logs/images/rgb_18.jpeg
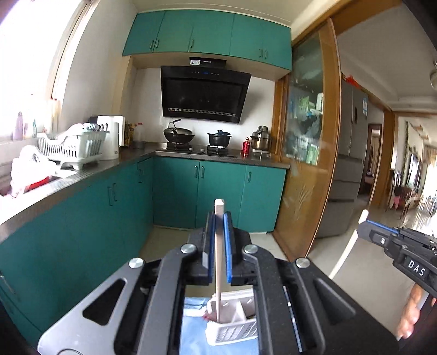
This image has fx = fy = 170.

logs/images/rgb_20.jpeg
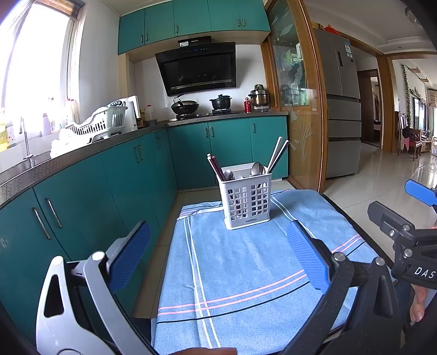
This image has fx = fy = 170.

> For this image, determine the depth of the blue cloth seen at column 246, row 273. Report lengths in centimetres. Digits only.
32
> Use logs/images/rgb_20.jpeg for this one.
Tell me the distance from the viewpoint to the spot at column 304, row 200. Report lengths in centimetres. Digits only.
54
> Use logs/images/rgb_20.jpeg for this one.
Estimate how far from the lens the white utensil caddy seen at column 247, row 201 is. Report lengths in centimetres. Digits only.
45
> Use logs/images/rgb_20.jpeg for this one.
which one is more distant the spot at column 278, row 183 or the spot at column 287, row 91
spot at column 278, row 183
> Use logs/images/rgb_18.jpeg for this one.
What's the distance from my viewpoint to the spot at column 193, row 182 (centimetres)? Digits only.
152
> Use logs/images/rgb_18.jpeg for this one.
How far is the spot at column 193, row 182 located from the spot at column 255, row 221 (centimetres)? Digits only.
76
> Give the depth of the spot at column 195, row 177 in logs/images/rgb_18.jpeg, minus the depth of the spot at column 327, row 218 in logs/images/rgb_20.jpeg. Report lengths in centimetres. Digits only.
108
